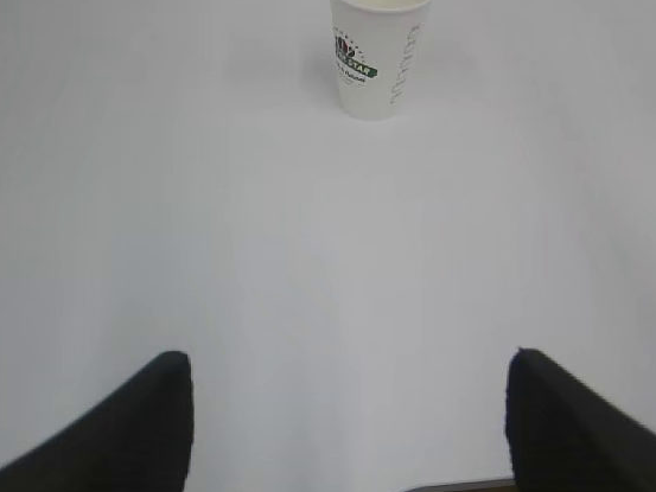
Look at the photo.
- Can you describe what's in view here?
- A white paper cup with a green and black logo stands near the top of the view on a plain, pale surface. Two dark gripper fingers reach in from the bottom corners. The rest of the surface in view is empty.
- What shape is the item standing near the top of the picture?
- A round cup, tapering toward its base
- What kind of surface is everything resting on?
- A plain, smooth, whitish surface
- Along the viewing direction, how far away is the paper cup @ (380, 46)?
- About 45.3 cm.
